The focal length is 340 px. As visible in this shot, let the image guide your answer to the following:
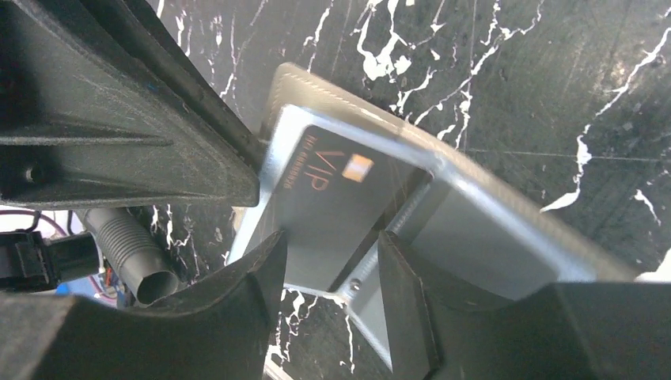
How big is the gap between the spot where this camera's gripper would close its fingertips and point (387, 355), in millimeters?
76

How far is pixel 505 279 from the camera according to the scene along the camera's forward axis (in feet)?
0.437

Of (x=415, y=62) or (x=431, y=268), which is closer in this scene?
(x=431, y=268)

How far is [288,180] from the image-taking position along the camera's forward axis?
13.1 centimetres

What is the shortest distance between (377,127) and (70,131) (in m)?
0.109

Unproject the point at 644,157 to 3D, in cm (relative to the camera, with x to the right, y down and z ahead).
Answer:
(9.3, -1.1, 10.3)

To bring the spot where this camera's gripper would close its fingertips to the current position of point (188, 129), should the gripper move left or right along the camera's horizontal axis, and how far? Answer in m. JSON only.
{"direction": "left", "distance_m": 0.046}

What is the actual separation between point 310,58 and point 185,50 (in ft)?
0.457

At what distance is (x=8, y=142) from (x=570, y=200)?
0.177 metres

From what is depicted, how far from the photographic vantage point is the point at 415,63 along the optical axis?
0.146 m

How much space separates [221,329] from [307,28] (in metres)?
0.163

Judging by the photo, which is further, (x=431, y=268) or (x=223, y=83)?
(x=223, y=83)

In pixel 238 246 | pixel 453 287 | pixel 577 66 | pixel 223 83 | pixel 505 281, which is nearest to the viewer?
pixel 453 287

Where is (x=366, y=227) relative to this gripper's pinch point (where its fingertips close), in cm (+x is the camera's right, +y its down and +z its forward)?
(1.5, -0.4, 0.1)

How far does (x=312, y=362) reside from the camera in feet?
0.735

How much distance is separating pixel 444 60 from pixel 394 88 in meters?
0.025

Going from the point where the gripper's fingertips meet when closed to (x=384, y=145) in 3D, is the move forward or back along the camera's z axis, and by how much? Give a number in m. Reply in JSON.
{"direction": "back", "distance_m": 0.020}

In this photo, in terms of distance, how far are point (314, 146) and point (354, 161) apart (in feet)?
0.054

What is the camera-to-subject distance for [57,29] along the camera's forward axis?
8.7 centimetres

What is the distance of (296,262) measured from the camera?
158 millimetres

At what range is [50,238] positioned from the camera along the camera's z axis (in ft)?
1.560

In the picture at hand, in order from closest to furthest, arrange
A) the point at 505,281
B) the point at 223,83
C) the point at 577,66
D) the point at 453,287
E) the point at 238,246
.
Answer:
the point at 453,287, the point at 577,66, the point at 505,281, the point at 238,246, the point at 223,83

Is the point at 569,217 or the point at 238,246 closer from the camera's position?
the point at 569,217

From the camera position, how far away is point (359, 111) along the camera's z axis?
15.7 cm

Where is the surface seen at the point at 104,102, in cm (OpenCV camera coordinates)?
(-7.1, -2.8, 10.5)

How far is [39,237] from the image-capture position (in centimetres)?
43.0

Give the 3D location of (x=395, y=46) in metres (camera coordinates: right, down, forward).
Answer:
(0.026, -0.065, 0.151)
